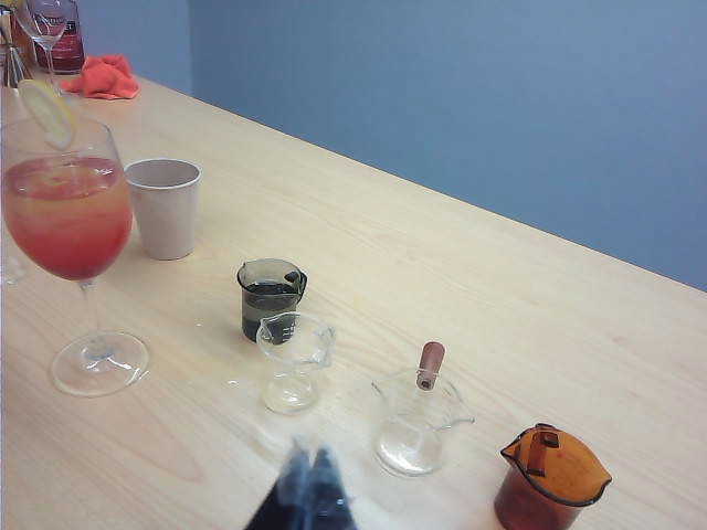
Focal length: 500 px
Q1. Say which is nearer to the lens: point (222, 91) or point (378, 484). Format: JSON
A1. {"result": "point (378, 484)"}

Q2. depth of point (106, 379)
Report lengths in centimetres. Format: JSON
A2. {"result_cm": 41.2}

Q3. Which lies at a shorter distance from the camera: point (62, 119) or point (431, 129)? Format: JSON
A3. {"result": "point (62, 119)"}

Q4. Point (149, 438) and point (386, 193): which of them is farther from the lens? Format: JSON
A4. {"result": "point (386, 193)"}

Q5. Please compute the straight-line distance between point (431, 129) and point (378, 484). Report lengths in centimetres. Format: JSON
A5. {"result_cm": 133.6}

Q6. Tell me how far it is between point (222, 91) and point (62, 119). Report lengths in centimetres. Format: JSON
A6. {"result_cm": 179.1}

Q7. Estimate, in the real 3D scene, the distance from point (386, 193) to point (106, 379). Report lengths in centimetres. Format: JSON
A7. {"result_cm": 48.8}

